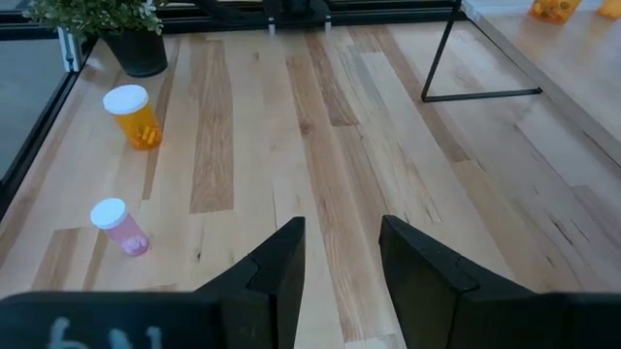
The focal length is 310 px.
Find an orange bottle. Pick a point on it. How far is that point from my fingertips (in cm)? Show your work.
Where the fingertips would meet: at (345, 229), depth ≈ 10.9 cm
Orange bottle: at (126, 100), depth ≈ 34.0 cm
Ahead = object depth - fingertip depth = 34.0 - 10.9 = 23.1 cm
Right of the fingertips ≈ -21.7 cm
Down from the fingertips ≈ -10.1 cm
Straight-line distance = √(ahead² + right² + down²) = √(23.1² + (-21.7)² + (-10.1)²) = 33.3 cm
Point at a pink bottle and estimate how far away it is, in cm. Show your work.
Position in the image: (113, 219)
Opposite edges: (111, 237), (131, 217)
Apparent size = √((131 - 111)² + (237 - 217)²) = 28 px
Actual size ≈ 2.4 cm
Depth = focal length · actual size / apparent size = 310 · 2.4 / 28 = 26.6 cm
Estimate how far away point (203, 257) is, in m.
0.297
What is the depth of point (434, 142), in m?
0.412
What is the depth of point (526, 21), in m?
0.320
